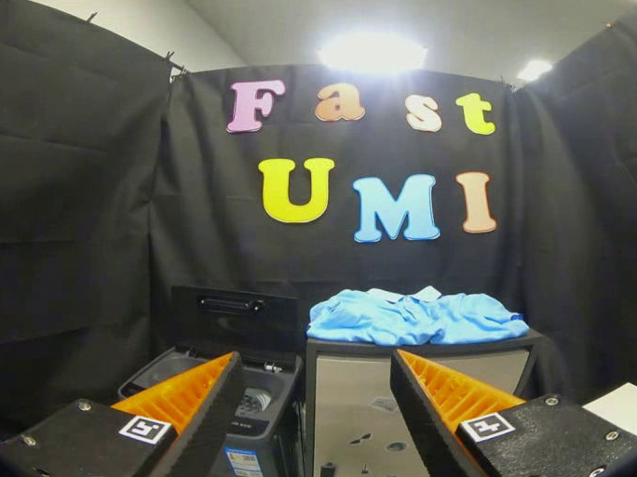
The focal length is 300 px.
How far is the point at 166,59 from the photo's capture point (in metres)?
1.156

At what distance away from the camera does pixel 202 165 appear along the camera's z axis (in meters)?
1.216

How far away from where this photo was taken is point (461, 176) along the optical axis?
3.933 ft

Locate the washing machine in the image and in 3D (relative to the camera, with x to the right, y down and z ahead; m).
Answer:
[264, 441], at (-0.106, 0.454, 0.459)

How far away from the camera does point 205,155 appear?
1.221 m

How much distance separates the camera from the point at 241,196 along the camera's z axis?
4.133ft

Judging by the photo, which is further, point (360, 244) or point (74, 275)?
point (360, 244)

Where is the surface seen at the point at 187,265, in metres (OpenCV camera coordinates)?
(-0.547, 0.132, 1.192)

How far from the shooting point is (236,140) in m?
1.255

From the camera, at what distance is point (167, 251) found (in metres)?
1.150

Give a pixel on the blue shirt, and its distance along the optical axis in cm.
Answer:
(413, 317), 50.9 cm

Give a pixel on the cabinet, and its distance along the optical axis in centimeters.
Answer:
[372,431], 45.7 centimeters

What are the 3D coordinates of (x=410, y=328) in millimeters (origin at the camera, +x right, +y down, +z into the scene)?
(143, 164, 445)

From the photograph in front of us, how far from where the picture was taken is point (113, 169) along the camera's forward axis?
3.107 ft

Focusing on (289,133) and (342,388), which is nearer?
(342,388)

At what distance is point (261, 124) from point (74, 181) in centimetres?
84.7

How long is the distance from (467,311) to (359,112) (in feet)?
3.688

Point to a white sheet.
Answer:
(632, 408)

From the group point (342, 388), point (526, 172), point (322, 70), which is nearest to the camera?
point (342, 388)

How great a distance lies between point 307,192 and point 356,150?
0.301 m

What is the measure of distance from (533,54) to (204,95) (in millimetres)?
3238
